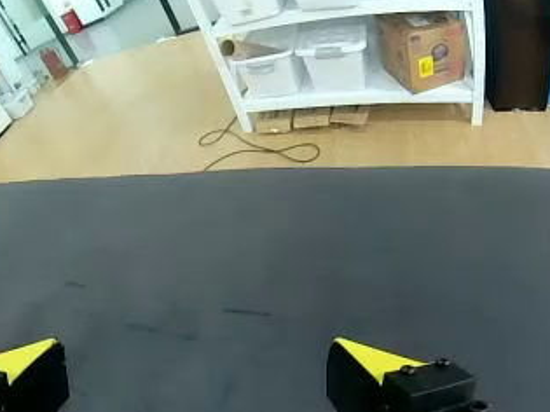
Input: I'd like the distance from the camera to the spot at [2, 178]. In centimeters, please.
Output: 239.6 cm
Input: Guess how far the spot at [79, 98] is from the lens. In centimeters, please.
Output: 301.8 cm
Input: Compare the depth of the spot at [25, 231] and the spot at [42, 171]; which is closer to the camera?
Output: the spot at [25, 231]
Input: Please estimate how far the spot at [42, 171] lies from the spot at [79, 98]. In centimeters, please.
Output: 113.0 cm
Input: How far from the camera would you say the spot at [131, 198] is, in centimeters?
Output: 47.5 cm
